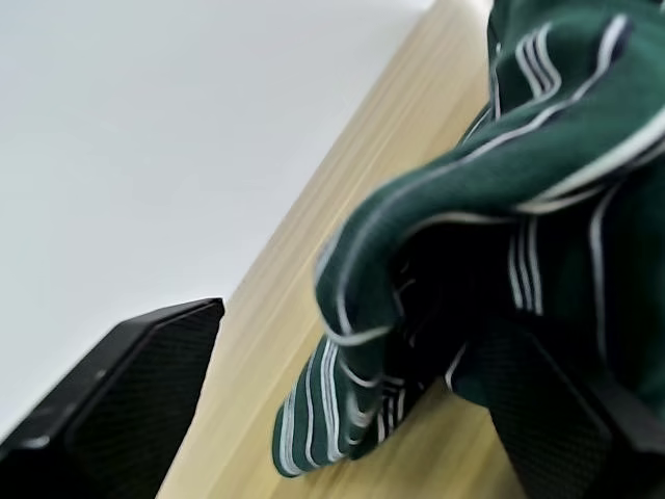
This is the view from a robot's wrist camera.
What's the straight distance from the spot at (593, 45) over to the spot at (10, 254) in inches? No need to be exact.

The vector from the spot at (593, 45) to the spot at (10, 254) has a length of 27 in.

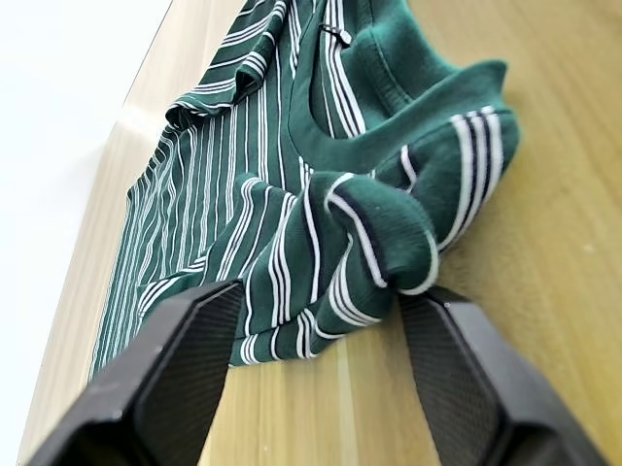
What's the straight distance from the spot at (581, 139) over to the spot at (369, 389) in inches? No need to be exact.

The vector from the spot at (581, 139) to the spot at (369, 389) has a length of 4 in.

